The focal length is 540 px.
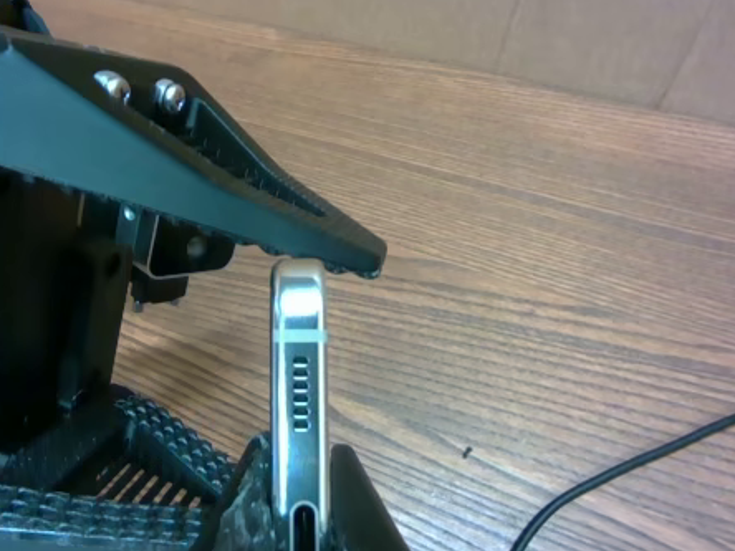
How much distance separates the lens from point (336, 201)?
40.0 centimetres

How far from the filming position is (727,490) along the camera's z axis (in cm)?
28.4

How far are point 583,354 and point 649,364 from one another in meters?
0.038

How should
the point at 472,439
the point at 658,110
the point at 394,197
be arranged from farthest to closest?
the point at 658,110 > the point at 394,197 > the point at 472,439

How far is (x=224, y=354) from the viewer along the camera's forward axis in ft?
1.016

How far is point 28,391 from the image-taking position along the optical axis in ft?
0.435

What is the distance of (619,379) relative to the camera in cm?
32.1

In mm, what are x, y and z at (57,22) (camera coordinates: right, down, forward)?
(-340, -278, 554)

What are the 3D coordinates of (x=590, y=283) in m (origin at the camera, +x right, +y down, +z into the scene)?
(0.144, 0.005, 0.365)

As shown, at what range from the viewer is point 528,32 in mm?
494

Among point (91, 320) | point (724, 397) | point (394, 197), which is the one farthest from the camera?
point (394, 197)

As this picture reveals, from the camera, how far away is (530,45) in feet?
1.644

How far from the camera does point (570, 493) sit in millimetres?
274

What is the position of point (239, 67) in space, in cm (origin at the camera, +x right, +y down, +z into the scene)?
(-12.5, -20.3, 51.1)

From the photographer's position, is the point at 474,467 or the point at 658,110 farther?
the point at 658,110

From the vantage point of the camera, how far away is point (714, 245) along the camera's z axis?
1.297ft

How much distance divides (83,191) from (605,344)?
0.316m

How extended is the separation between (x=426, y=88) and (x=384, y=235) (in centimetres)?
19.5

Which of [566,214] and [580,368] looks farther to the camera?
[566,214]

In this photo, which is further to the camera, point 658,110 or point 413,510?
point 658,110

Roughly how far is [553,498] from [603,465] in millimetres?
34

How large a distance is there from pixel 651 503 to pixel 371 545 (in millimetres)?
269

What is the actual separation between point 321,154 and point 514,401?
0.789 feet
